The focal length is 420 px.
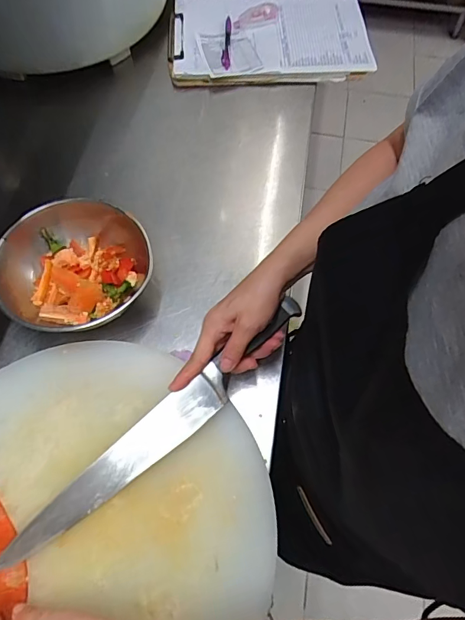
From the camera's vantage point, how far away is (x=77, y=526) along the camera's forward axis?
400mm

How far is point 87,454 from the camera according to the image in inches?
16.91

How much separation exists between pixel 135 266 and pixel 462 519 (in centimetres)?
41.7

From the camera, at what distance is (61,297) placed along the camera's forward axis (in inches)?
19.95

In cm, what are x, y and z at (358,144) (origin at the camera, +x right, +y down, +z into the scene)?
(51.2, -67.2, 170.1)

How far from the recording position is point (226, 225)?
22.97 inches

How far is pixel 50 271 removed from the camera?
1.674 ft

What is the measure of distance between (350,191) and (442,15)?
7.029 feet

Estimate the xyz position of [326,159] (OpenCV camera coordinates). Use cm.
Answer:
(38.7, -62.0, 172.5)

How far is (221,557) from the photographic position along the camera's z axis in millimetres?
393

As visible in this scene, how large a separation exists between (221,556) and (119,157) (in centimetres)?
52.3

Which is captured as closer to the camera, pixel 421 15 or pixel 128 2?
pixel 128 2

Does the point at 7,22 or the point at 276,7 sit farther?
the point at 276,7

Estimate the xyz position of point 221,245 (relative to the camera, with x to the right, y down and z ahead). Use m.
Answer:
(-0.014, -0.087, 0.571)

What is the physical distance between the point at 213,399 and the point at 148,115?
0.475m

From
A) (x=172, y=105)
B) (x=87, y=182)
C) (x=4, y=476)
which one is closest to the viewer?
(x=4, y=476)

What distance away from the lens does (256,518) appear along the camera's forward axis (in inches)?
15.97

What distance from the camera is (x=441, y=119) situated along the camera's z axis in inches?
10.60

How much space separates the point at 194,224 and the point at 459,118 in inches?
14.95

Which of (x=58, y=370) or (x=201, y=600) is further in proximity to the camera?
(x=58, y=370)

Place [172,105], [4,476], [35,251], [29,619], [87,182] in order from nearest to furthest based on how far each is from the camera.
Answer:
[29,619], [4,476], [35,251], [87,182], [172,105]

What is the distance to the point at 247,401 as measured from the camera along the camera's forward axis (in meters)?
0.497

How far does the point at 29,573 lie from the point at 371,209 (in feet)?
1.380
